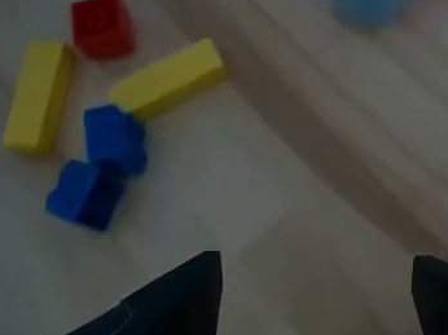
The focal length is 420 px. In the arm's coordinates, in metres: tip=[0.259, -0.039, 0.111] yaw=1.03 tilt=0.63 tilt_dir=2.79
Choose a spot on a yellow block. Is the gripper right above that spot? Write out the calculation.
Yellow block: at (43, 82)
Spot straight below the gripper: (334, 288)
Gap right in the picture ≈ -0.178 m
Gap up in the picture ≈ 0.126 m
Picture right, in the arm's axes = (cos(yaw), sin(yaw)) = (cos(1.03), sin(1.03)) = (0.515, 0.857)
Picture up, in the arm's axes = (-sin(yaw), cos(yaw)) = (-0.857, 0.515)
Move = gap right × picture right + gap up × picture up = -0.178 × (0.515, 0.857) + 0.126 × (-0.857, 0.515) = (-0.200, -0.088) m
Target = tip + move = (0.259, -0.039) + (-0.200, -0.088) = (0.059, -0.127) m
Length of the move = √((-0.200)² + (-0.088)²) = 0.219 m
Lined up (within 0.02 m)? 0.219 ≥ 0.02, so no
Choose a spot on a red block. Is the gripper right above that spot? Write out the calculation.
Red block: at (101, 20)
Spot straight below the gripper: (334, 288)
Gap right in the picture ≈ -0.140 m
Gap up in the picture ≈ 0.163 m
Picture right, in the arm's axes = (cos(yaw), sin(yaw)) = (cos(1.03), sin(1.03)) = (0.515, 0.857)
Picture up, in the arm's axes = (-sin(yaw), cos(yaw)) = (-0.857, 0.515)
Move = gap right × picture right + gap up × picture up = -0.140 × (0.515, 0.857) + 0.163 × (-0.857, 0.515) = (-0.212, -0.036) m
Target = tip + move = (0.259, -0.039) + (-0.212, -0.036) = (0.047, -0.075) m
Length of the move = √((-0.212)² + (-0.036)²) = 0.215 m
Lined up (within 0.02 m)? 0.215 ≥ 0.02, so no
